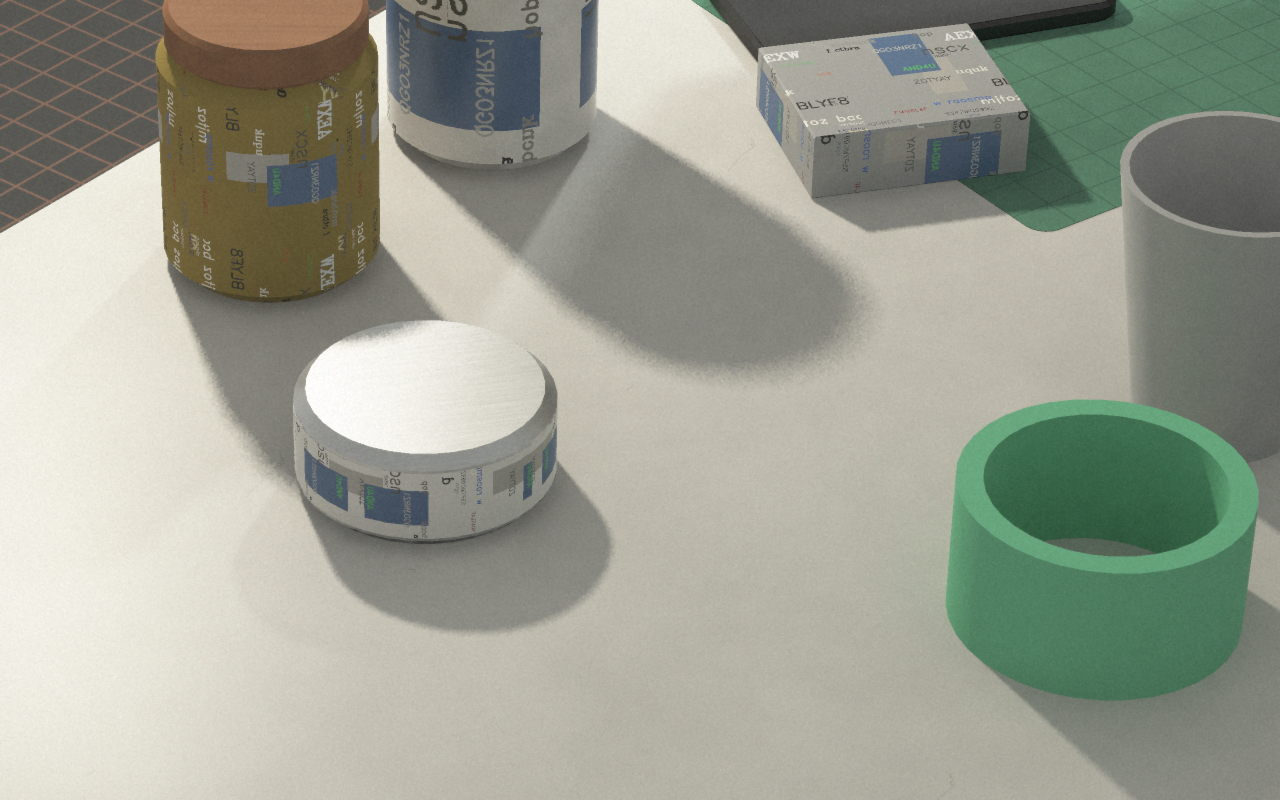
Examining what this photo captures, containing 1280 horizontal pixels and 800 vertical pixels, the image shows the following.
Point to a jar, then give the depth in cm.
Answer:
[269, 144], 143.8 cm

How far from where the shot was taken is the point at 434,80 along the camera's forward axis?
5.038ft

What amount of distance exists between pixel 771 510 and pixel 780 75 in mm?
239

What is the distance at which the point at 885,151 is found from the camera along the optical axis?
5.059 ft

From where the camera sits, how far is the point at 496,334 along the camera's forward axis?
140.3 cm

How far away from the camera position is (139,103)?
10.558ft

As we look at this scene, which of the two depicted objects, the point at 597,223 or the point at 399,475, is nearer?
the point at 399,475

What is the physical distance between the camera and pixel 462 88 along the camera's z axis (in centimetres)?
153.2

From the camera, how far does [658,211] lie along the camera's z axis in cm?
153.6

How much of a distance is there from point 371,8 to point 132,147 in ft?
0.901

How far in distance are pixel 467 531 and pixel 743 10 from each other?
354 mm

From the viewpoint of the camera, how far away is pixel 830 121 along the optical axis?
1540 millimetres

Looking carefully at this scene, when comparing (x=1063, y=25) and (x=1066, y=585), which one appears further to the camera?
(x=1063, y=25)

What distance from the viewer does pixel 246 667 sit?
1.309 metres

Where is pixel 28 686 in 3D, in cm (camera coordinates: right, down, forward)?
(-18.5, 8.7, 129.9)

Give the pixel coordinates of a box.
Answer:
(891,110)

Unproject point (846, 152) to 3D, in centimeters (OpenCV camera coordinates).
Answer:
(7.4, -8.9, 153.8)

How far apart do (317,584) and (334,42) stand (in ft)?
0.646

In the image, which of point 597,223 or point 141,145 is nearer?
point 597,223
